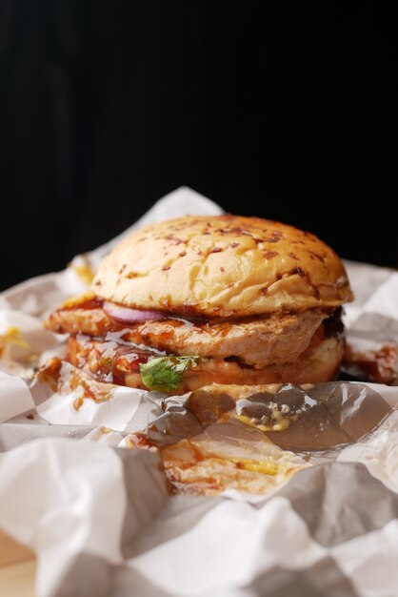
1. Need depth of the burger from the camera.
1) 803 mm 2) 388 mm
2) 388 mm
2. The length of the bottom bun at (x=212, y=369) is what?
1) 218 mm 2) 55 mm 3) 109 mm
3) 109 mm
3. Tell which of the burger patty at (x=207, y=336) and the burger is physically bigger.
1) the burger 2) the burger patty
1) the burger
